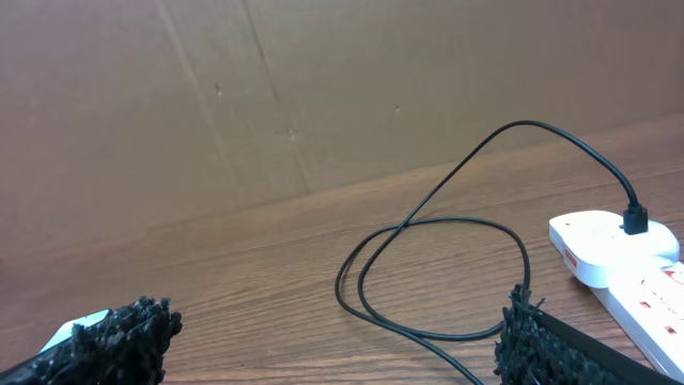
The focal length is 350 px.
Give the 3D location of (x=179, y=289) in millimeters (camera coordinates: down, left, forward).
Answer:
(142, 230, 498)

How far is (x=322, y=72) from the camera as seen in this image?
1.892ft

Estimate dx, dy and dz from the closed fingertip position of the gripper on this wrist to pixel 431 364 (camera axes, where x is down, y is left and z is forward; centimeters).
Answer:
(10.7, -7.6, 18.8)

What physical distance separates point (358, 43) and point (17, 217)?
84.5 centimetres

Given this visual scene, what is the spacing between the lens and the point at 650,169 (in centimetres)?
42.7

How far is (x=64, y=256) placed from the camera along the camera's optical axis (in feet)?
2.474

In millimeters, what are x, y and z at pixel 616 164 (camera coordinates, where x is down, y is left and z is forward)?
(-36, -370, 458)

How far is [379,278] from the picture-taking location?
1.293 ft

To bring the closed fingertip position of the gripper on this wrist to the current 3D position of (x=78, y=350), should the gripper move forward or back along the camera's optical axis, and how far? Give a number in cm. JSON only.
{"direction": "back", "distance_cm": 3.2}

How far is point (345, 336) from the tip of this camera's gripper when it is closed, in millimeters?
262

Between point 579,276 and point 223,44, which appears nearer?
point 579,276

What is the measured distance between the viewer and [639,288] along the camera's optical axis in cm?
25.7

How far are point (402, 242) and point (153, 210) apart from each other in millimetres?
554

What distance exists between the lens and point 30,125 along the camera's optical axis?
674 millimetres

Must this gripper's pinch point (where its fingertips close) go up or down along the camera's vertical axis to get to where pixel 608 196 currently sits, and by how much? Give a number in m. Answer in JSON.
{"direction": "up", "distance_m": 0.029}

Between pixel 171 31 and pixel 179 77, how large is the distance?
0.242 ft

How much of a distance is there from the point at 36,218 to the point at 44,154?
0.175m

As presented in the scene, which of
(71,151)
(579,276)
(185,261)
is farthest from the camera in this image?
(71,151)

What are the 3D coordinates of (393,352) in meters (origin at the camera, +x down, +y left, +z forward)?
(0.142, -0.048, 0.303)

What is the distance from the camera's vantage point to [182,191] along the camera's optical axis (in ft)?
2.307

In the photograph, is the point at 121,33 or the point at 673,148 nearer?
the point at 673,148

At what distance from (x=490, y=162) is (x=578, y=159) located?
0.399ft

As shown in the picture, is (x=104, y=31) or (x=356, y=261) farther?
(x=104, y=31)

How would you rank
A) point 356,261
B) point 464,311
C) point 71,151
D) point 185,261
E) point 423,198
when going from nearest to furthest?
point 464,311 → point 356,261 → point 423,198 → point 185,261 → point 71,151

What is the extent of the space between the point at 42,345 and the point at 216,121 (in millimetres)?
418

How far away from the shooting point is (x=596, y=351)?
0.066 metres

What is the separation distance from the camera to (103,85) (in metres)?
0.624
